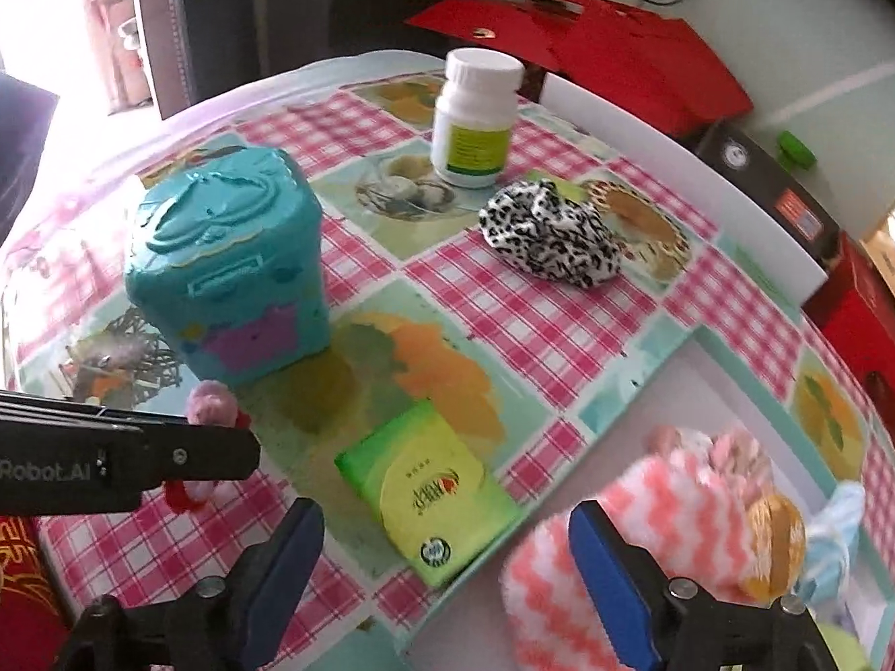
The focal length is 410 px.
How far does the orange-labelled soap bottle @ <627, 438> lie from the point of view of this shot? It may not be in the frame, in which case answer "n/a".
n/a

Do you have the pink zigzag cloth in sight?
yes

Locate the white tray with one point. It may not be in the frame, in which case answer "n/a".
<651, 403>

Where in the image do you see any toy, and how far from the camera (in millimetres)? It may not be in the frame, in which case answer "n/a".
<208, 404>, 135 mm

